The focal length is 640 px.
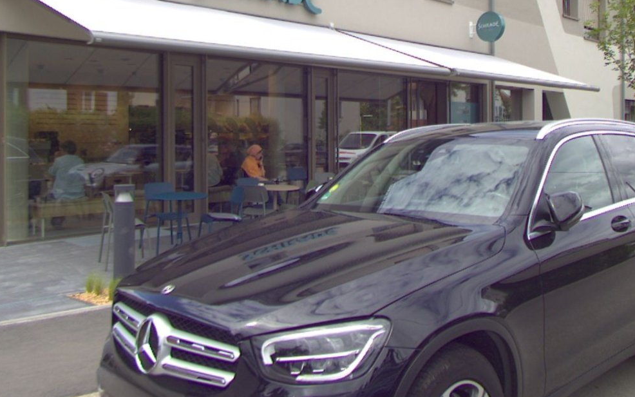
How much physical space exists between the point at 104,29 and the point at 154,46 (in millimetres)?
528

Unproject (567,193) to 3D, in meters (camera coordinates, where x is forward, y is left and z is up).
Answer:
(4.09, -1.60, 0.03)

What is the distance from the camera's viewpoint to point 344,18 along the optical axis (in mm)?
12237

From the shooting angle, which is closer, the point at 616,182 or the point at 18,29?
the point at 616,182

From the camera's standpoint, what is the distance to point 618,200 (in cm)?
359

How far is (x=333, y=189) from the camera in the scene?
4.13m

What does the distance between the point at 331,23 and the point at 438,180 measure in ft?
25.6

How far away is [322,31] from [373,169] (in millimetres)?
6626

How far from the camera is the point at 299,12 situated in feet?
37.3

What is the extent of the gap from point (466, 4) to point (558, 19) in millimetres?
5092

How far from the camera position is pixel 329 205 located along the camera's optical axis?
4184 millimetres

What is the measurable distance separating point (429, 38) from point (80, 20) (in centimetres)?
969

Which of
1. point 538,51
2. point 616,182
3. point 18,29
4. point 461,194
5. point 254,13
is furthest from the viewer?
point 538,51

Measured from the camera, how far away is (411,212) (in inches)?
191

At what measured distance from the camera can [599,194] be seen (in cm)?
385

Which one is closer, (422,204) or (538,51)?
(422,204)

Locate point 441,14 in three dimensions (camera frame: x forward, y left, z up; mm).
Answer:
(14540, -2902, 4117)

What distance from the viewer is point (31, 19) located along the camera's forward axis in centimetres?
813

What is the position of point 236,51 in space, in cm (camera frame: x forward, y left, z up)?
(692, 88, 155)

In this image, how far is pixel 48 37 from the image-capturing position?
8.50 metres

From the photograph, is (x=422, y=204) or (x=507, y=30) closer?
(x=422, y=204)

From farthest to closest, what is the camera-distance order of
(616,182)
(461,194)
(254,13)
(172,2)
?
(254,13)
(172,2)
(461,194)
(616,182)

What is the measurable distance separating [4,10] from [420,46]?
7.28 m
